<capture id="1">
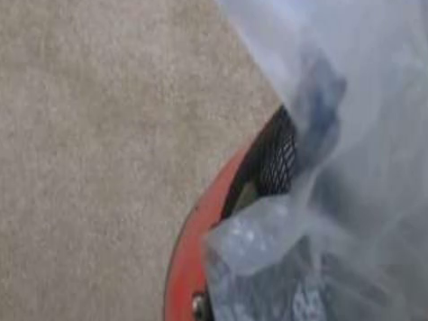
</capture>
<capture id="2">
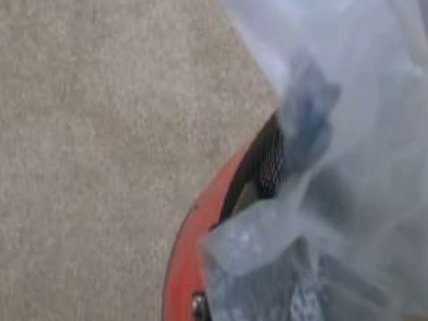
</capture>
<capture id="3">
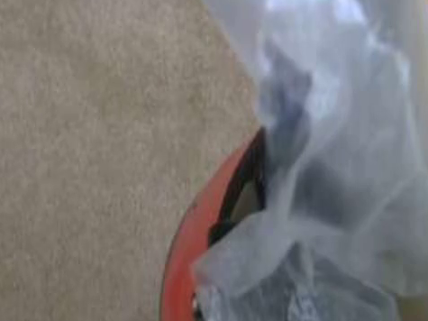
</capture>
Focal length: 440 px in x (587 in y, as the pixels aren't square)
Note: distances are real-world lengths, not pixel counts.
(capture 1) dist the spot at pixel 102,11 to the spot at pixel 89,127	14 cm
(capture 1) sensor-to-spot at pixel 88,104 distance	54 cm
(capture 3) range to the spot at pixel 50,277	43 cm
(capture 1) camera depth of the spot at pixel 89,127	52 cm
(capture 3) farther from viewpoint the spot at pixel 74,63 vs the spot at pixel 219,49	The spot at pixel 219,49
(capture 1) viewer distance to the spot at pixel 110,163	51 cm
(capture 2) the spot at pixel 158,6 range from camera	67 cm
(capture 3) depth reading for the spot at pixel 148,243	48 cm
